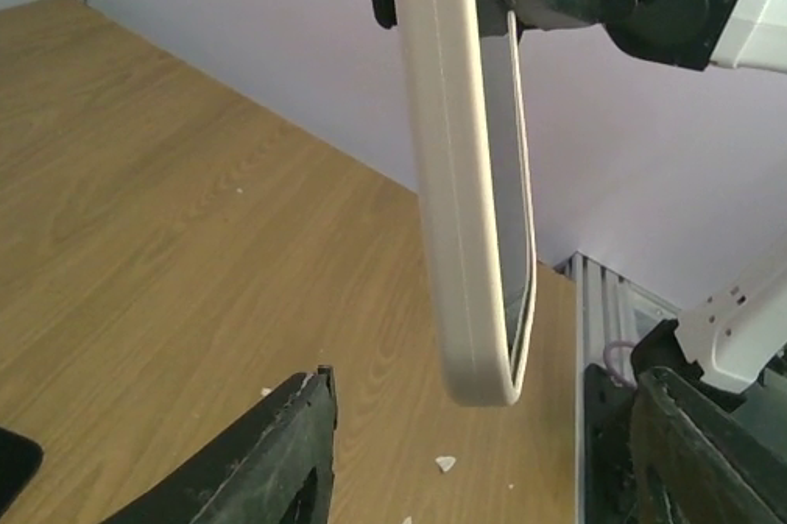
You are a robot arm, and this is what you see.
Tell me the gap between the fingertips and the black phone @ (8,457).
36.4 centimeters, roughly.
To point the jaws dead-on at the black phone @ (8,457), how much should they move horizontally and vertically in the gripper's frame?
The gripper should go 25.5 centimeters left and 20.2 centimeters down.
